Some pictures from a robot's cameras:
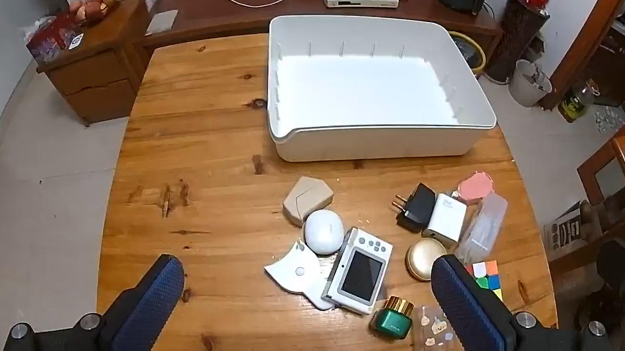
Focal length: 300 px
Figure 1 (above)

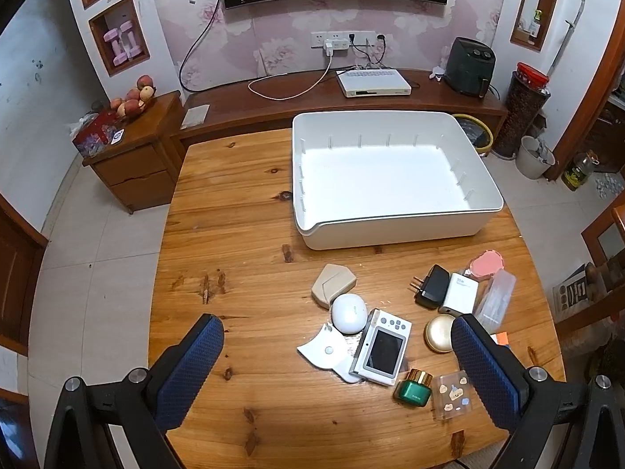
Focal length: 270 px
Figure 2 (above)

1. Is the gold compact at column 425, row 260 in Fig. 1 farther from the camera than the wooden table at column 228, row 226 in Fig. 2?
nope
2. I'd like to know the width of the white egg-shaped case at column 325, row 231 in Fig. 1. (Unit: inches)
1.8
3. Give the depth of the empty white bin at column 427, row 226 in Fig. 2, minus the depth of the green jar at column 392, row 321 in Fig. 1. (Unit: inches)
3.6
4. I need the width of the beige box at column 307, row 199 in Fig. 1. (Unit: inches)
1.5
